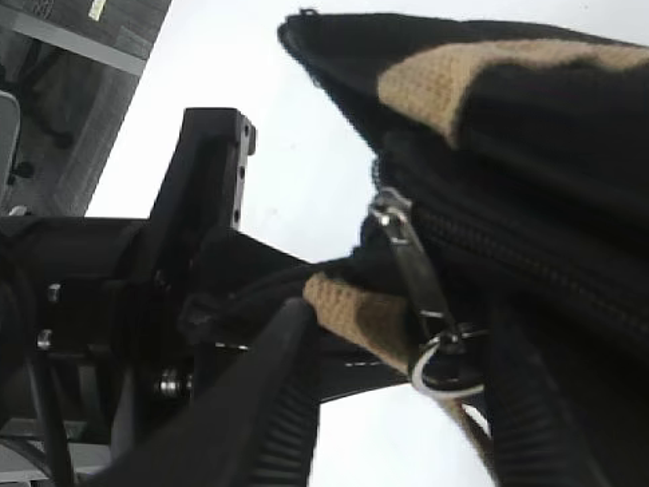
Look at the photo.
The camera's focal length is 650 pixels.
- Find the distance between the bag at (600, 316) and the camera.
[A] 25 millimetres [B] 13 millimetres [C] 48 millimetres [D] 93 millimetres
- D
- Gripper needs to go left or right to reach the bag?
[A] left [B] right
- B
